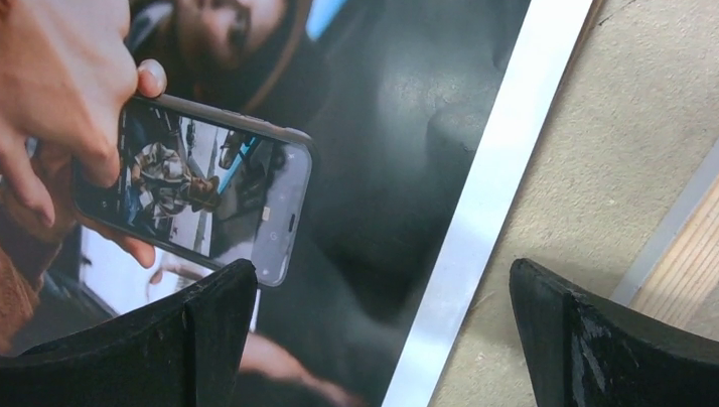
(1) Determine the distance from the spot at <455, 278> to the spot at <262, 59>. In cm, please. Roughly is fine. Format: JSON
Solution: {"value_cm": 11}
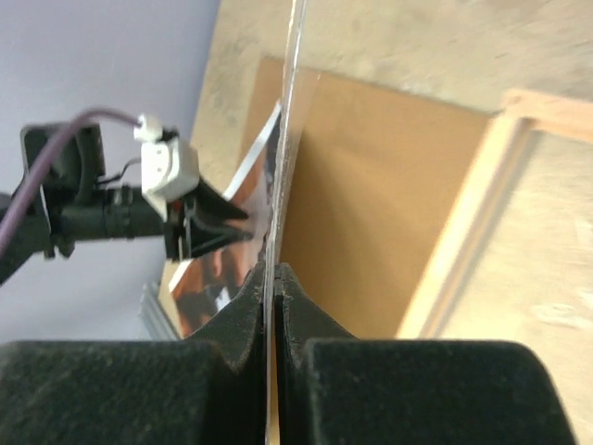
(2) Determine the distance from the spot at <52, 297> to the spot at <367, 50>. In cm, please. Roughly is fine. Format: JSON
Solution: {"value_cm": 64}
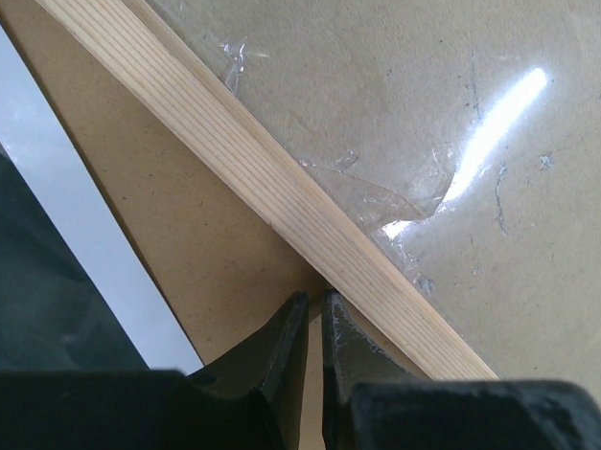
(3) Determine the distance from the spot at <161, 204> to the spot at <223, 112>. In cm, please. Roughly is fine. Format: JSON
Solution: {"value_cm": 4}
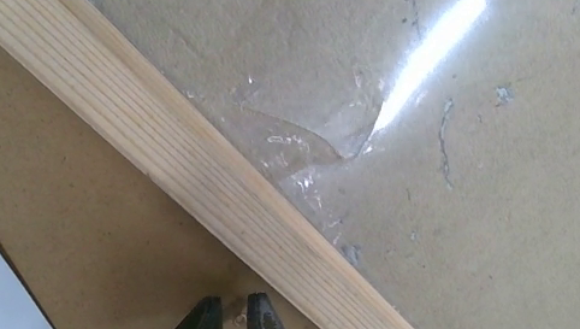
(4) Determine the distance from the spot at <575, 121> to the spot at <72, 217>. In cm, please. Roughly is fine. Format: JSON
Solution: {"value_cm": 17}
